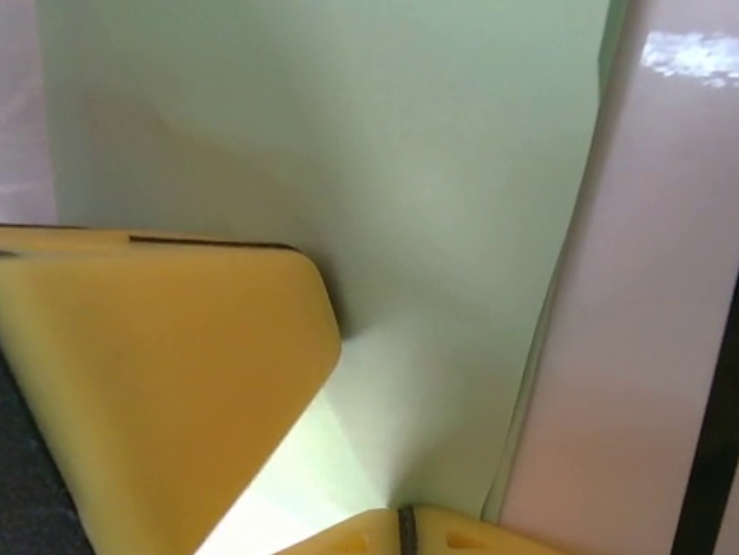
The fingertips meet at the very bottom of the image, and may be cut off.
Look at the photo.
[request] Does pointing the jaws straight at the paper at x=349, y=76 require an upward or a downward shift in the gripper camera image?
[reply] up
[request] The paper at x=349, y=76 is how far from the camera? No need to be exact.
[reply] ~0.07 meters
